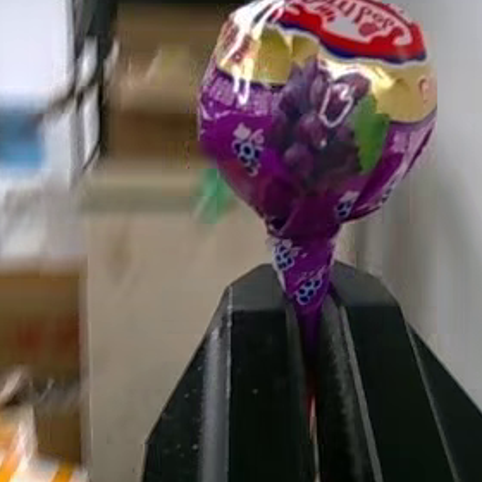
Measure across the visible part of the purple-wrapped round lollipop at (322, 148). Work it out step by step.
Actual span ≈ 2.9 cm
Edges: (203, 75), (392, 192)
Apparent span = √((392 - 203)² + (192 - 75)²) = 222 px
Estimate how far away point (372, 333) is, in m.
0.076
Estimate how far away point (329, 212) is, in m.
0.083
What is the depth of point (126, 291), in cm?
97.4
